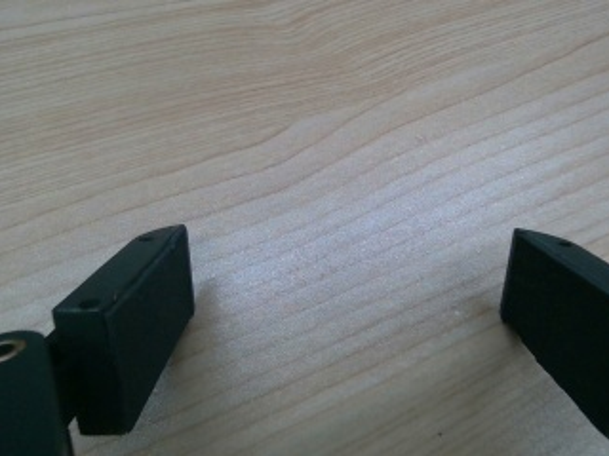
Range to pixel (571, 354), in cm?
The camera is 7.4 cm from pixel (571, 354).

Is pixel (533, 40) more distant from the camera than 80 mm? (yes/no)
Yes.

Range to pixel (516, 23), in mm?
Pixel (516, 23) sits about 160 mm away.

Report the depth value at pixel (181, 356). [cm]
It's about 10.5 cm away.

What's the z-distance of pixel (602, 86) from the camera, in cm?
Estimated at 14.6 cm.

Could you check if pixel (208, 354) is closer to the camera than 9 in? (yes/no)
Yes.

